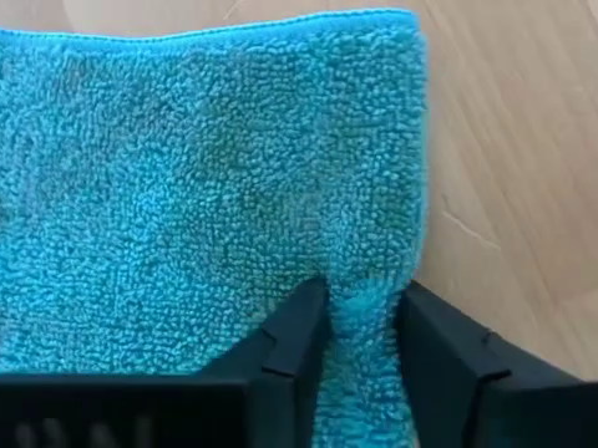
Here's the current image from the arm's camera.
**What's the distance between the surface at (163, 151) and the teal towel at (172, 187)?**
0.4 inches.

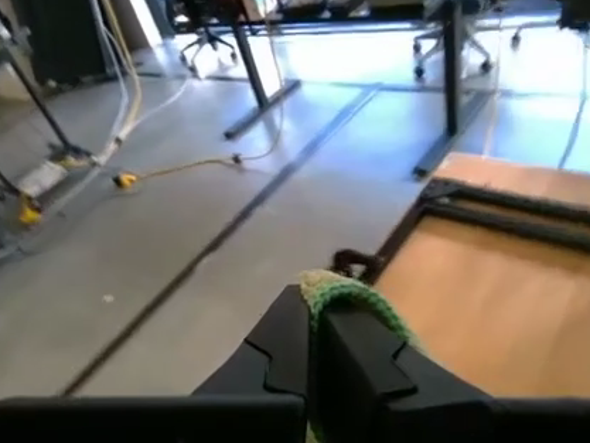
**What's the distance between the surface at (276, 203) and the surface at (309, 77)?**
57.8 inches.

